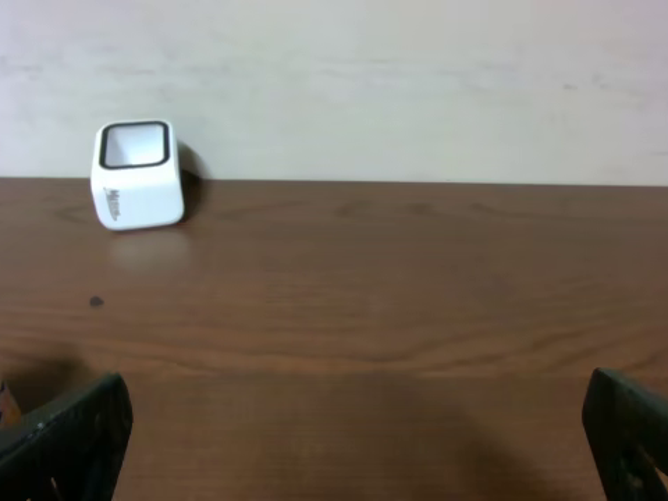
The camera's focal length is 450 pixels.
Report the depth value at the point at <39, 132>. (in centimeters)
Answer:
The depth is 59.2 centimeters.
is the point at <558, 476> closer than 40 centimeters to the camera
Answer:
yes
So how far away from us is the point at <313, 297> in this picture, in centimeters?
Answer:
I'd estimate 39.5 centimeters.
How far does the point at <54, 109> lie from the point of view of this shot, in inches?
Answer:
Depth: 22.6 inches.
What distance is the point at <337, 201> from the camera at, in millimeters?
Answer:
I'd estimate 558 millimeters.
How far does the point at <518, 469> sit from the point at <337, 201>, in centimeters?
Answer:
Close to 37.2 centimeters.
